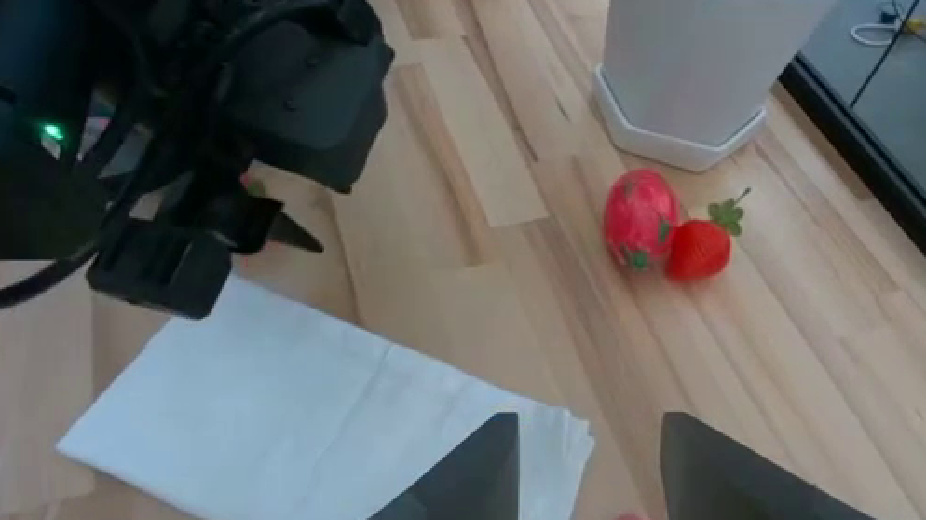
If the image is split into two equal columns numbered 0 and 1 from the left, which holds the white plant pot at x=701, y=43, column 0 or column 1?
column 1

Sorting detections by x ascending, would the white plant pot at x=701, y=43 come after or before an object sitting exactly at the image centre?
after

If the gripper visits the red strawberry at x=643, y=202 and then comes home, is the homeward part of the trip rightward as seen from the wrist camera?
no

